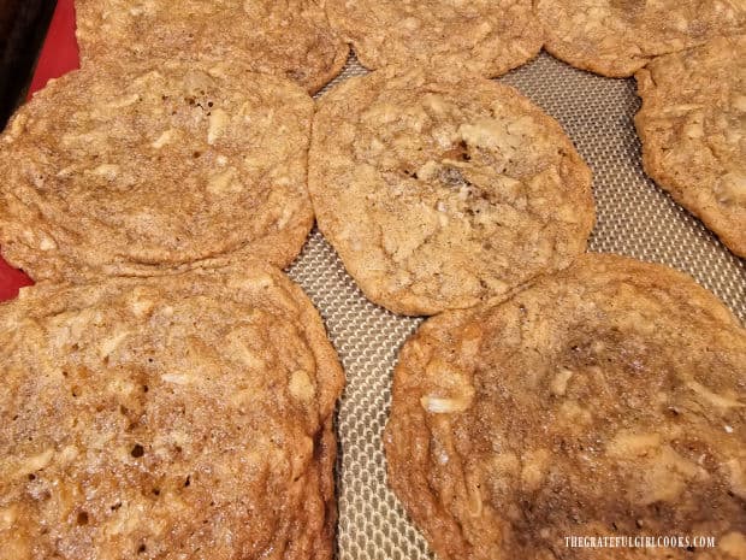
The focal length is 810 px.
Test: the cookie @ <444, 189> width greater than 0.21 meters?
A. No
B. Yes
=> A
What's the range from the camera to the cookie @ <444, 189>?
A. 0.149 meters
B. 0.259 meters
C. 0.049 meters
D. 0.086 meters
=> B
